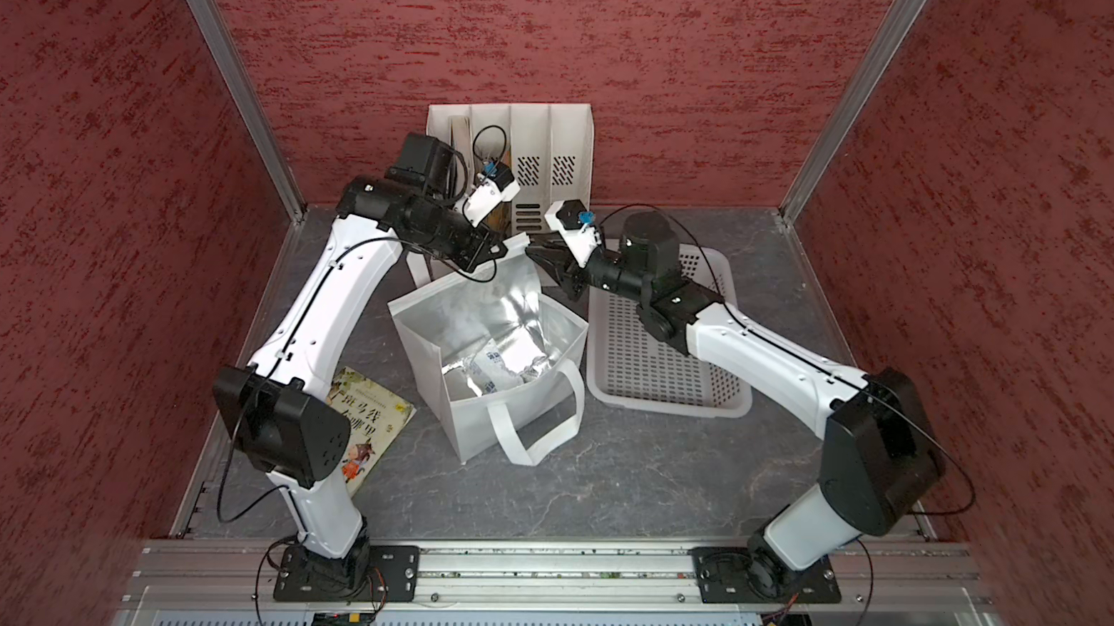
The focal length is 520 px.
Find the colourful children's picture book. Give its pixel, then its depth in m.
(376, 417), 0.903 m
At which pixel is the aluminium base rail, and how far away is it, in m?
(498, 615), 0.748 m
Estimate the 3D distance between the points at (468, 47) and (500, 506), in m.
0.796
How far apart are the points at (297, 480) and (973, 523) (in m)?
0.949
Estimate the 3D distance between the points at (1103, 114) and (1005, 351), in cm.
32.0
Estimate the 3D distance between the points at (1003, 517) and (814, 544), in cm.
36.9
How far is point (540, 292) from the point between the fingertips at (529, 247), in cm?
7.1
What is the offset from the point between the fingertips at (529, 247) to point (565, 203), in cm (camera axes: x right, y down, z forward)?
4.5, -5.6, -10.8
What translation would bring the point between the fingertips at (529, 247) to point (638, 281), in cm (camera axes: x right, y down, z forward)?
14.1, 4.6, -10.8
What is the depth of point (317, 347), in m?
0.467
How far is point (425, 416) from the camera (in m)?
0.905
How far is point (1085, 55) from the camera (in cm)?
61.7
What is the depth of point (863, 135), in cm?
102.3
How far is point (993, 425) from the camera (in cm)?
73.8
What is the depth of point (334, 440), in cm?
49.7
